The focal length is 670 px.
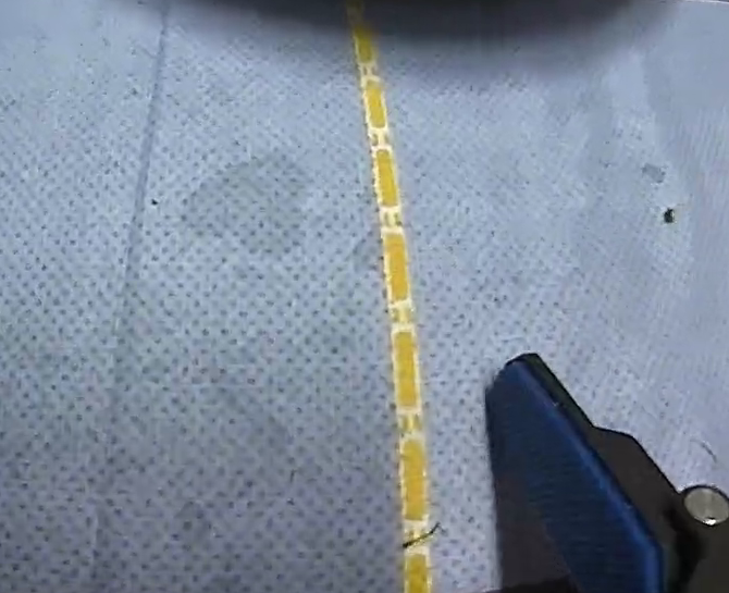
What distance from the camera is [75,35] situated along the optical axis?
0.14m

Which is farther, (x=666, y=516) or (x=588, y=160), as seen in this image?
(x=588, y=160)

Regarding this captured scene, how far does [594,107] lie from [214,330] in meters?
0.11

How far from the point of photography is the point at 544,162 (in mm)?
150

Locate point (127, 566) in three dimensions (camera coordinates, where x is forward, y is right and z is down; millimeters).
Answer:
(99, -36, 46)

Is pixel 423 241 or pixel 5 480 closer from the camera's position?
pixel 5 480

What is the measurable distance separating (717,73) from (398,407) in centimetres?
14.9

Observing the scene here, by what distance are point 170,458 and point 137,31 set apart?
0.10 m

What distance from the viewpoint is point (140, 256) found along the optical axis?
122 mm

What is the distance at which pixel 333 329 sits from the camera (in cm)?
12.4

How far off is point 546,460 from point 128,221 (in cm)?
8.9

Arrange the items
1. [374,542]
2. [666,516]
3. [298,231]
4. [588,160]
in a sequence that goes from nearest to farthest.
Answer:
[666,516] → [374,542] → [298,231] → [588,160]

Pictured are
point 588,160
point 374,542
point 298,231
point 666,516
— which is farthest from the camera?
point 588,160

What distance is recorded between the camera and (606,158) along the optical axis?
0.15 metres

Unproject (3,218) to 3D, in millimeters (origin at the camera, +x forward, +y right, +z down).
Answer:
(119, -72, -14)

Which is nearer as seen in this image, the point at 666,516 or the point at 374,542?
the point at 666,516

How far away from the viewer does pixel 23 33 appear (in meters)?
0.14

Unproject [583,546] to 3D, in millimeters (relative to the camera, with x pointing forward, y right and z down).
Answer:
(90, 33, 37)

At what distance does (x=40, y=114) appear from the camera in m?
0.13

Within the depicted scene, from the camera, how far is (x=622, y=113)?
0.16 m

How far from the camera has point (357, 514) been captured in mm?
110

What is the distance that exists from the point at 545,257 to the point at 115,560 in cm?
10.1
